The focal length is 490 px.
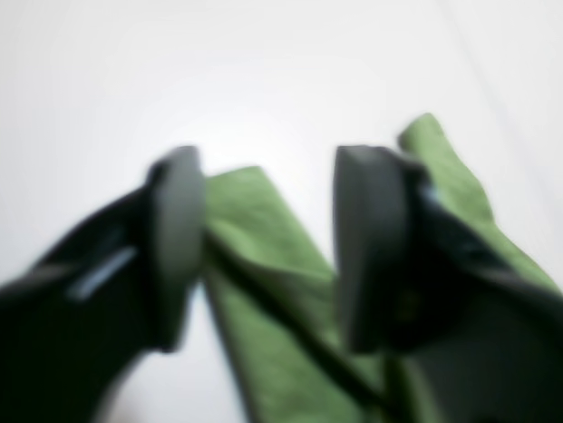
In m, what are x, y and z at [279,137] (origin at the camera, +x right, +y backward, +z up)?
(-0.001, -0.262, 0.039)

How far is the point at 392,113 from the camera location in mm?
300

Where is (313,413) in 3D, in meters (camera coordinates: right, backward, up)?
(0.014, -0.211, -0.086)

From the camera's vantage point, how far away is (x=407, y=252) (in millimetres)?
84

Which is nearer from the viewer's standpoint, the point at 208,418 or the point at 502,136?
the point at 208,418

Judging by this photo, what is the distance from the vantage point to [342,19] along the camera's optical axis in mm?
317

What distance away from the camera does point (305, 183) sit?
0.256 m

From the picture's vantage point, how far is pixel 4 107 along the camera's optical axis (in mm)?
214

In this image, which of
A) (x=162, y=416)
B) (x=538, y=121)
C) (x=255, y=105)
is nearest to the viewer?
(x=162, y=416)

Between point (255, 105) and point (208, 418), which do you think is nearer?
point (208, 418)

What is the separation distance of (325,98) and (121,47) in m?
0.114

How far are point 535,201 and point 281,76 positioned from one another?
18.0 centimetres

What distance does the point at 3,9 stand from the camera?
23.2 centimetres

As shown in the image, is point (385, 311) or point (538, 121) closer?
point (385, 311)

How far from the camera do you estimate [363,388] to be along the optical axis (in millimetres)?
222

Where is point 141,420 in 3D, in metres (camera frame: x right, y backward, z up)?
(-0.053, -0.186, -0.079)

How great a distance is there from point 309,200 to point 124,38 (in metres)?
0.126

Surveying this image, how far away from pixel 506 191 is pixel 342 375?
16.7 cm

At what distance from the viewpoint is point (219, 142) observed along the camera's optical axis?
0.247 meters

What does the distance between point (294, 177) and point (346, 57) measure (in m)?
0.098

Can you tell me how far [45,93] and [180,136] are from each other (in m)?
0.064

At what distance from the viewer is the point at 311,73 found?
0.947ft

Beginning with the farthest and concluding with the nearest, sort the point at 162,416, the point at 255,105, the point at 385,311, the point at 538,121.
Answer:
the point at 538,121
the point at 255,105
the point at 162,416
the point at 385,311
